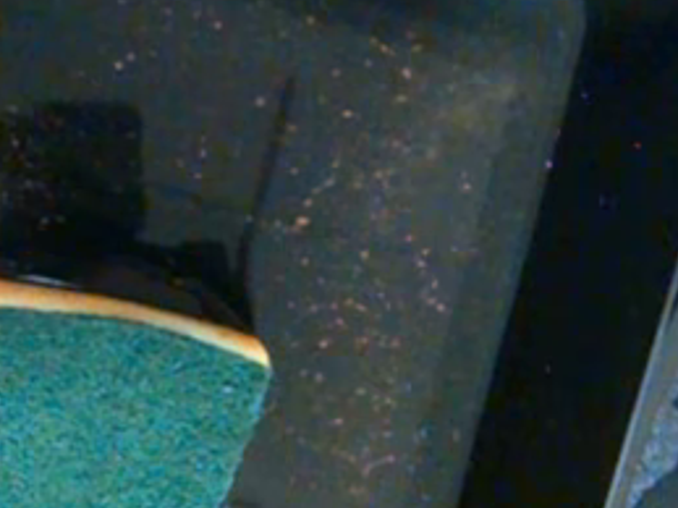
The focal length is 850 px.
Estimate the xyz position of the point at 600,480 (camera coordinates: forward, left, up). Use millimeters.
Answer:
(175, -51, -45)

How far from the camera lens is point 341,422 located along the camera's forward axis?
196 mm

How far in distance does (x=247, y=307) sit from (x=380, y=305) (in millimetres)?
31

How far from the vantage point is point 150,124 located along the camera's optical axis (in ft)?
0.58

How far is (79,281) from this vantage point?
0.17m

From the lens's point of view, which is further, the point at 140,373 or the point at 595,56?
the point at 595,56

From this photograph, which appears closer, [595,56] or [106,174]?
[106,174]

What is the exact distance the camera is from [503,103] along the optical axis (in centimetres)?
20.0

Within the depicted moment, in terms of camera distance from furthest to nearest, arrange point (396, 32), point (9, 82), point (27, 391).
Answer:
point (396, 32)
point (9, 82)
point (27, 391)

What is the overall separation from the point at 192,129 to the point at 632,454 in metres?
0.11

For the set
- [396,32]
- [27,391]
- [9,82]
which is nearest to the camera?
[27,391]

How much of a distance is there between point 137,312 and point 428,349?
7.6cm

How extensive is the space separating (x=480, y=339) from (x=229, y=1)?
0.10 meters

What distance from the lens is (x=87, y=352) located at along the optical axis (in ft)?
0.48

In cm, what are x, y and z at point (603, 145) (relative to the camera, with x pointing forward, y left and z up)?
(19.3, -5.5, 2.3)

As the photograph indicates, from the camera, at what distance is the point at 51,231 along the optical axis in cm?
17.1

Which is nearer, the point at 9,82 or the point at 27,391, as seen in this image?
the point at 27,391

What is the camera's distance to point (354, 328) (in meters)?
0.20

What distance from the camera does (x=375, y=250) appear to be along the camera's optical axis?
7.65 inches

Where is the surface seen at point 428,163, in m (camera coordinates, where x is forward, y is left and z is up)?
(0.196, -0.019, 0.020)

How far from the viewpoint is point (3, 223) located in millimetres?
168

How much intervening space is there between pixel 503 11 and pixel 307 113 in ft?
0.16
